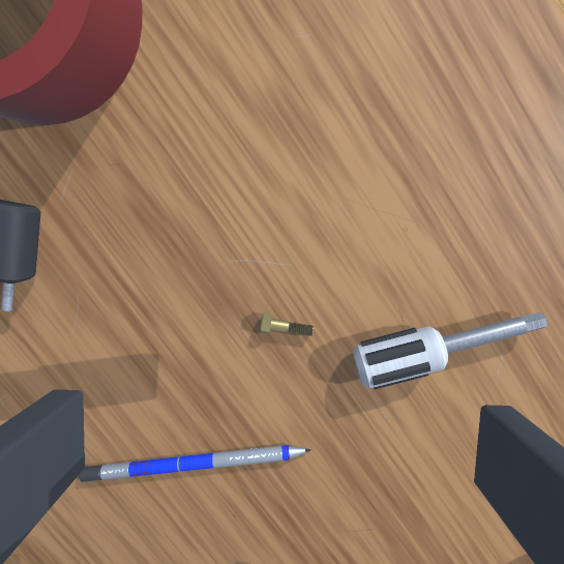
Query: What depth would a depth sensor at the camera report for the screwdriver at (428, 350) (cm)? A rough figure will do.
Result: 20 centimetres from the camera.
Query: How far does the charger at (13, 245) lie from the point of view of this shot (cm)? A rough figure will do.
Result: Maybe 20 centimetres.
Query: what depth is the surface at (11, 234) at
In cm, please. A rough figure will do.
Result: Roughly 20 centimetres.
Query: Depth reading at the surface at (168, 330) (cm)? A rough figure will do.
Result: 22 centimetres, roughly.
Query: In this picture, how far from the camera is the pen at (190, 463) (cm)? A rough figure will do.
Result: I'd say 23 centimetres.
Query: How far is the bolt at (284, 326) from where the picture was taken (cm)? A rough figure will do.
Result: Close to 21 centimetres.
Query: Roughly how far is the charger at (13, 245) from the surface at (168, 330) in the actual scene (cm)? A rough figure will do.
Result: Somewhere around 8 centimetres.
